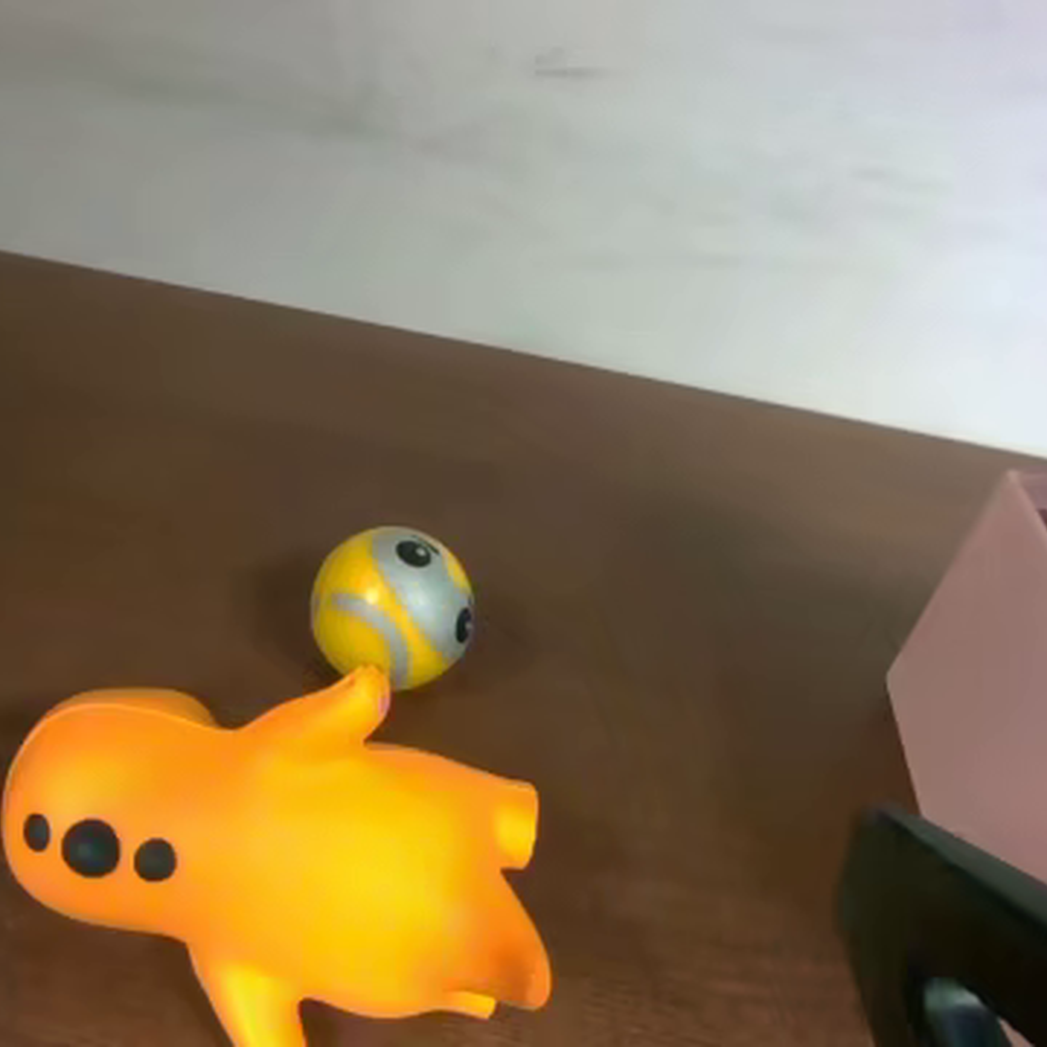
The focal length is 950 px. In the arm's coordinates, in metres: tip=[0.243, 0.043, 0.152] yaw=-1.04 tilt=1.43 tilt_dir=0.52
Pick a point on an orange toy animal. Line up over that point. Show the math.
Orange toy animal: at (283, 856)
Where the gripper would land: below the picture
Error right in the picture ≈ -0.012 m
Error up in the picture ≈ 0.074 m
Picture right, in the arm's axes = (cos(yaw), sin(yaw)) = (cos(-1.04), sin(-1.04)) = (0.506, -0.862)
Picture up, in the arm's axes = (-sin(yaw), cos(yaw)) = (0.862, 0.506)
Move = error right × picture right + error up × picture up = -0.012 × (0.506, -0.862) + 0.074 × (0.862, 0.506) = (0.058, 0.048) m
Target = tip + move = (0.243, 0.043) + (0.058, 0.048) = (0.301, 0.091) m
Distance to move = √(0.058² + 0.048²) = 0.075 m
Lined up to begin with (within 0.02 m)? 0.075 ≥ 0.02, so no
